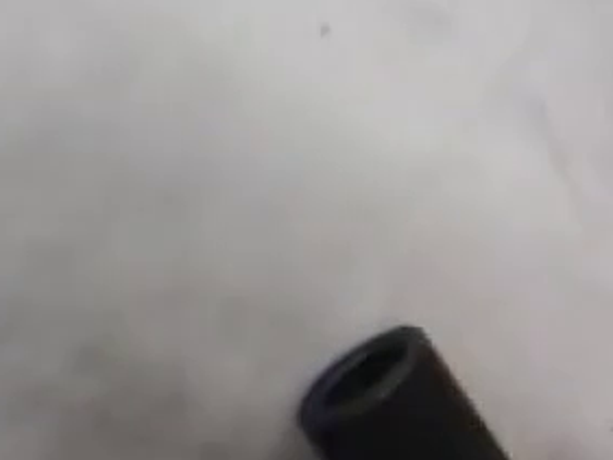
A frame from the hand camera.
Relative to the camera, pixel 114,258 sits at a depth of 12cm.
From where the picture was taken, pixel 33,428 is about 12cm away.
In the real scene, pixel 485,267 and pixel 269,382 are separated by 3cm, point to point.
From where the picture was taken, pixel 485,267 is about 14cm away.
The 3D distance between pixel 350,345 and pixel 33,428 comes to 4cm.
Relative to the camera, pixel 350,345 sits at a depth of 14cm.
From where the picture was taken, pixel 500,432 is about 14cm away.
